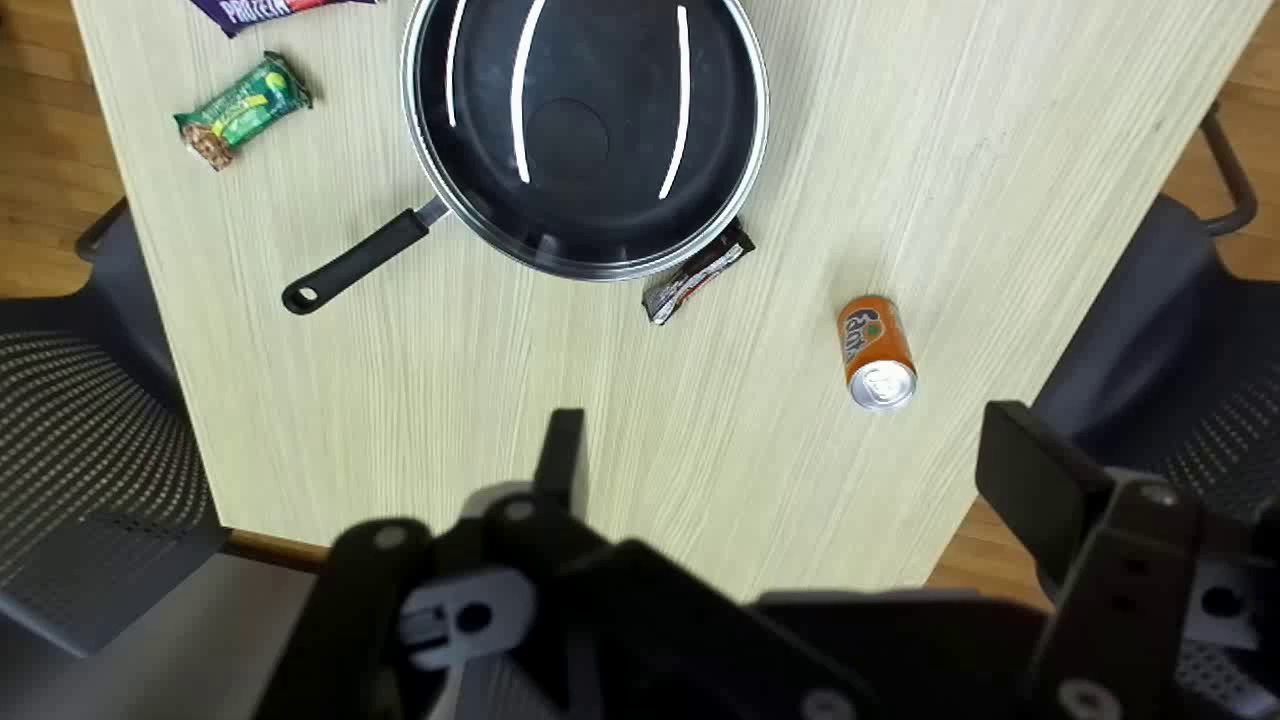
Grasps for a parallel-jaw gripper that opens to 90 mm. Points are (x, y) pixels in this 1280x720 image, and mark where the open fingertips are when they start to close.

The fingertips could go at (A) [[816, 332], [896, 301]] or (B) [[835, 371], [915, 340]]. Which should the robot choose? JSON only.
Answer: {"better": "B", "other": "misses"}

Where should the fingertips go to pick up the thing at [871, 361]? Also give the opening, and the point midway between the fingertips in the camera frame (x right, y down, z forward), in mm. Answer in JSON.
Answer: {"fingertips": [[832, 371], [923, 354]], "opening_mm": 76, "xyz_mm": [198, 10, 628]}

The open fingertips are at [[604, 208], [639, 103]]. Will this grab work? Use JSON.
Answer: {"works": false, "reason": "slips"}

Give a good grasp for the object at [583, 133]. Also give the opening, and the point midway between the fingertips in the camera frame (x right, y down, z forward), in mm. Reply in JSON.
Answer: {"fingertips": [[528, 131], [622, 159]], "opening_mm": 70, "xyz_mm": [-52, -149, 529]}

